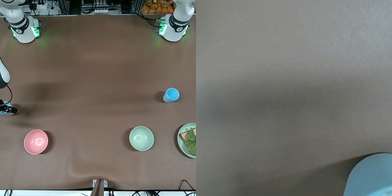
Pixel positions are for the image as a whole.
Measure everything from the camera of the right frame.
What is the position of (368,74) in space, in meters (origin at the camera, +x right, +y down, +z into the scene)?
(0.055, -0.018, 0.204)

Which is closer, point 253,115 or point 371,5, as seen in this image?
point 371,5

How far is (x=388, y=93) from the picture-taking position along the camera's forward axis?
0.666ft

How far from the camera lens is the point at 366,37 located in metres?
0.201

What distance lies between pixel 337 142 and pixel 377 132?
0.104 feet

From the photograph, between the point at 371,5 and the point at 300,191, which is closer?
the point at 371,5

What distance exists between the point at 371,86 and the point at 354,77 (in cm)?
1.4

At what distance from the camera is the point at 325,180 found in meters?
0.219

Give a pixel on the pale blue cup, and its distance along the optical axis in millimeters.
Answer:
[388, 179], 151 millimeters

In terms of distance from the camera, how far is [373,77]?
0.203m

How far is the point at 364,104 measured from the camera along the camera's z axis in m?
0.207

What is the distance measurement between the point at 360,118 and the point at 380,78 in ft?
0.107

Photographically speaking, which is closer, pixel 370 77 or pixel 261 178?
pixel 370 77

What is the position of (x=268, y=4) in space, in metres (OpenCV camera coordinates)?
(-0.017, -0.066, 0.209)

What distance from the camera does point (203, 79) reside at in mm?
224

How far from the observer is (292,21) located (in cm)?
20.8

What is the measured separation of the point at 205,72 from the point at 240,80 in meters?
0.026

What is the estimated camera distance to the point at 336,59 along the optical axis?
206 mm
